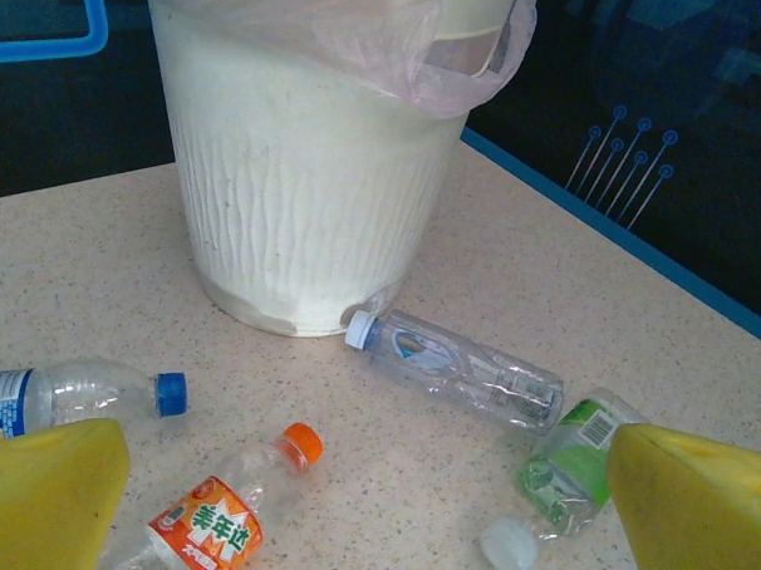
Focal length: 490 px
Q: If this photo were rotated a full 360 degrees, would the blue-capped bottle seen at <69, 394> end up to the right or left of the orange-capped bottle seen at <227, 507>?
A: left
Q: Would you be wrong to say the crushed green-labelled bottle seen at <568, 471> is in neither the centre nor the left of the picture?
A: no
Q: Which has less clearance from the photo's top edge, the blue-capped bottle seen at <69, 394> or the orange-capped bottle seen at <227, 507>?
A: the blue-capped bottle
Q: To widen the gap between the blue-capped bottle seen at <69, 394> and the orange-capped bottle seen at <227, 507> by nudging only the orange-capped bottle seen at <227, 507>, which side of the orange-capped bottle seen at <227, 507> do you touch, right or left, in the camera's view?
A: left
